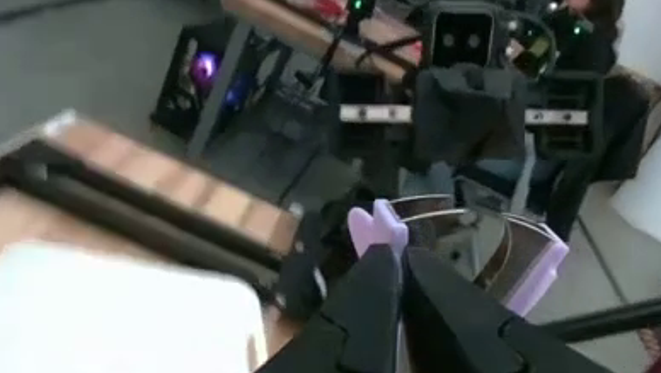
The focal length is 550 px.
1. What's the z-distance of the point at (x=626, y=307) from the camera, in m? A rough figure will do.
Roughly 0.55 meters from the viewpoint.
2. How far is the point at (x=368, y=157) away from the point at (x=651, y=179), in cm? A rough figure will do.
Best guess: 463 centimeters.
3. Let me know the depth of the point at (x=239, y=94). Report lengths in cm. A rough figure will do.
Around 237 centimeters.
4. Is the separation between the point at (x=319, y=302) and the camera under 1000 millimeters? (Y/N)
Y
